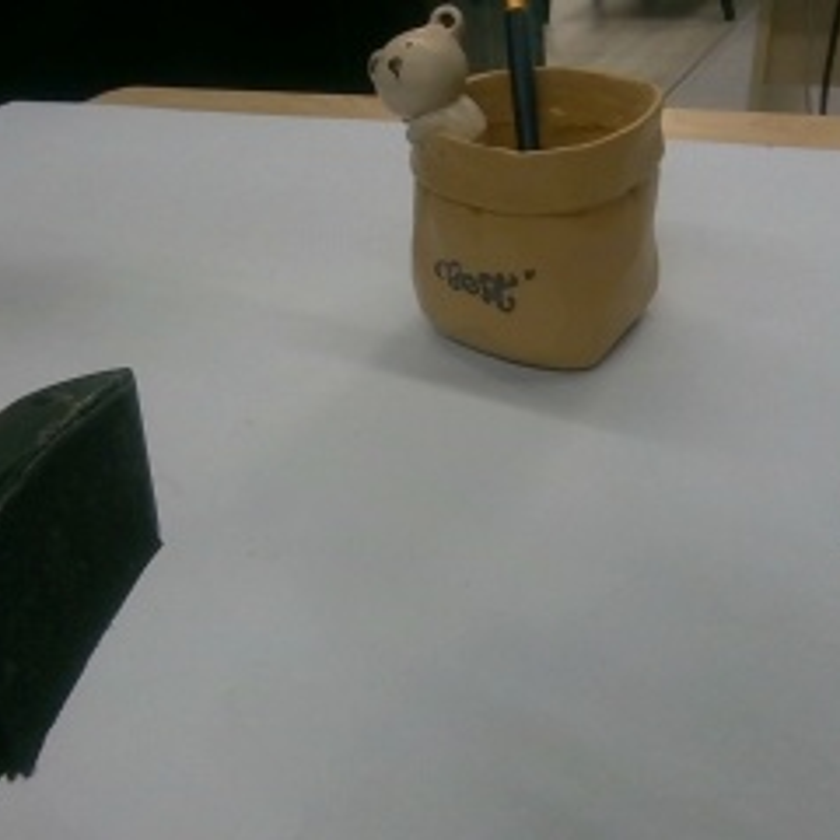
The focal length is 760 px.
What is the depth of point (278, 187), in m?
0.415
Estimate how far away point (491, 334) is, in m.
0.253
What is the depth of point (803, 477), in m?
0.204
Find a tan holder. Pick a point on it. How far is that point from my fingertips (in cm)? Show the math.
Where the fingertips would meet: pixel (510, 464), depth ≈ 11.2 cm
Tan holder: pixel (540, 218), depth ≈ 21.9 cm
Forward = object depth - fingertip depth = 21.9 - 11.2 = 10.7 cm
Right of the fingertips ≈ 1.7 cm
Down from the fingertips ≈ -6.4 cm
Distance = √(forward² + right² + down²) = √(10.7² + 1.7² + (-6.4)²) = 12.6 cm
